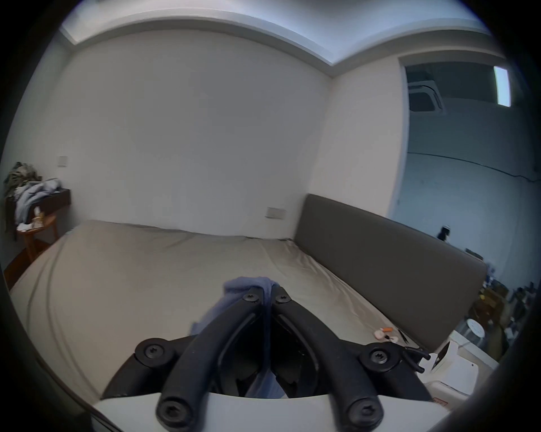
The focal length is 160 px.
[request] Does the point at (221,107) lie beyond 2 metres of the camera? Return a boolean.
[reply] false
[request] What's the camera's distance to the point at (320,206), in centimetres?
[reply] I'd say 128.0 centimetres.
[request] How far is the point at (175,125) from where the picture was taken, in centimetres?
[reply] About 92.7 centimetres.
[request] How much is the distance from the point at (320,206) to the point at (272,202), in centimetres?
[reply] Close to 42.2 centimetres.
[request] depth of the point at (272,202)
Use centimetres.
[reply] The depth is 141.9 centimetres.
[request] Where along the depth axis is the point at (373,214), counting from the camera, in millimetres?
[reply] That's 850 millimetres.
